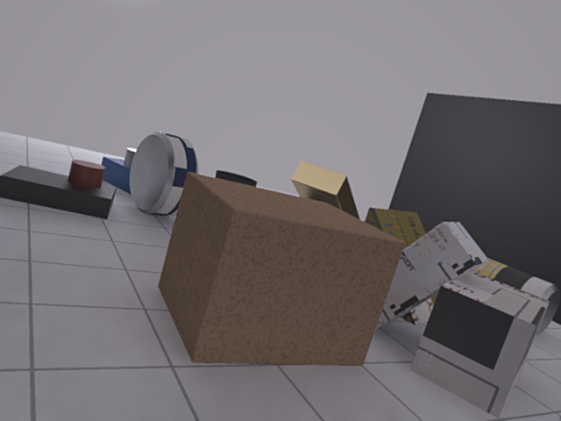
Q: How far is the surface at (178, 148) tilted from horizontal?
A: roughly 39 deg
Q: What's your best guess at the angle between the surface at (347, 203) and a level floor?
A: roughly 90 deg
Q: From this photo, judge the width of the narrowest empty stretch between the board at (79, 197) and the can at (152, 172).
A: roughly 2.0 centimetres
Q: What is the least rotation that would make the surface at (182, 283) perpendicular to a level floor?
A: roughly 0 deg
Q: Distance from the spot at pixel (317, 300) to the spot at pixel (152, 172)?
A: roughly 27.2 centimetres
